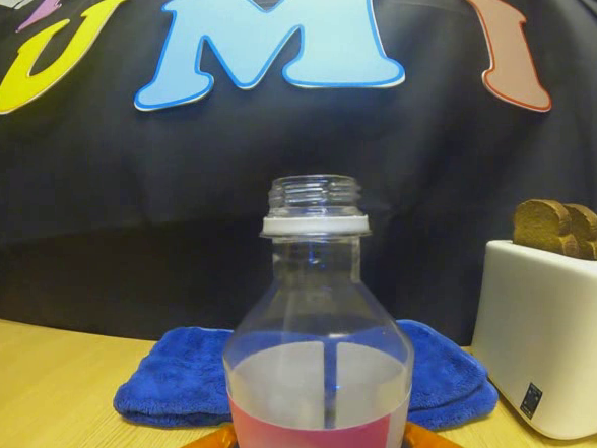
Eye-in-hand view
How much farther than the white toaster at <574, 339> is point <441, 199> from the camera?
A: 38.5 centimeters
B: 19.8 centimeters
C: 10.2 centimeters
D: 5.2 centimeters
B: 19.8 centimeters
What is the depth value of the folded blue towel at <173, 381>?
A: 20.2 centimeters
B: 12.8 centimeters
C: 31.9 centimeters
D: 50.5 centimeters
A: 20.2 centimeters
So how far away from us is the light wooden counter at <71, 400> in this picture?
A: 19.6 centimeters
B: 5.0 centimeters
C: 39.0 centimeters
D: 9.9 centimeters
A: 19.6 centimeters
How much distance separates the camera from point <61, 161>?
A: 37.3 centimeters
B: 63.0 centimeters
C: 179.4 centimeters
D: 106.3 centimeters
A: 37.3 centimeters
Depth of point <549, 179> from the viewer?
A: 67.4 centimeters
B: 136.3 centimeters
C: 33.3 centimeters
C: 33.3 centimeters
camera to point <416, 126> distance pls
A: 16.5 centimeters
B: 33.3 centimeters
B: 33.3 centimeters
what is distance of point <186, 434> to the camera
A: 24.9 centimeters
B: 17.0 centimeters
B: 17.0 centimeters
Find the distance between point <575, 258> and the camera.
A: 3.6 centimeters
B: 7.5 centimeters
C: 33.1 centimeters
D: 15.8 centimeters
D: 15.8 centimeters
